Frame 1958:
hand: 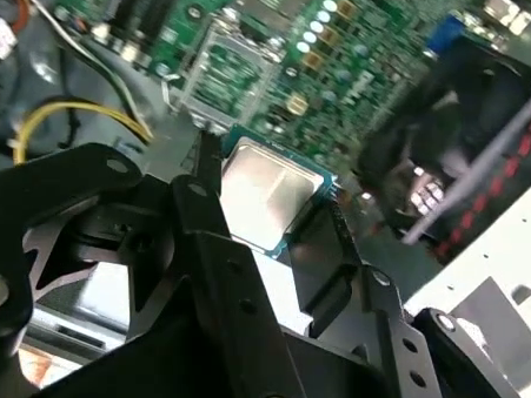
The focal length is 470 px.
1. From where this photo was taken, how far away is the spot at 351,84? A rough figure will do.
13 in
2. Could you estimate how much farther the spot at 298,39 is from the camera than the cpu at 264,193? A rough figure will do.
6 in
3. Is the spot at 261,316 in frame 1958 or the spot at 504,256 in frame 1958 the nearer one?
The spot at 261,316 in frame 1958
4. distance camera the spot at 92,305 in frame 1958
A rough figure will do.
9 in
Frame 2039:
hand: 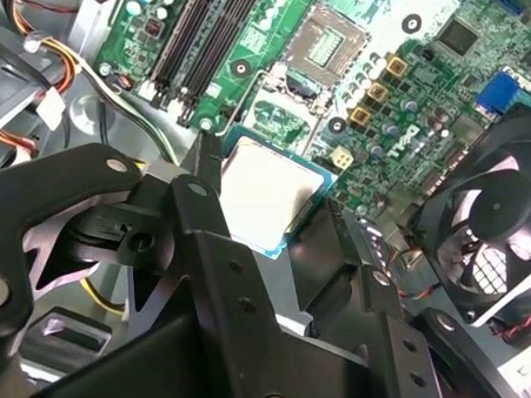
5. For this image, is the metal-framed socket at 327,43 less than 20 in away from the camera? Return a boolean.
True
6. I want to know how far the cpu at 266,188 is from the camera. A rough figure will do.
6 in
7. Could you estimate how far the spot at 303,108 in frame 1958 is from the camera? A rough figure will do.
13 in
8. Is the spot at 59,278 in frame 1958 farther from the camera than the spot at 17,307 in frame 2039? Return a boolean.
True
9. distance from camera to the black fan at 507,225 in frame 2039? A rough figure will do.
9 in
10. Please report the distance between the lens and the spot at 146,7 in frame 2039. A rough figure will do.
11 in
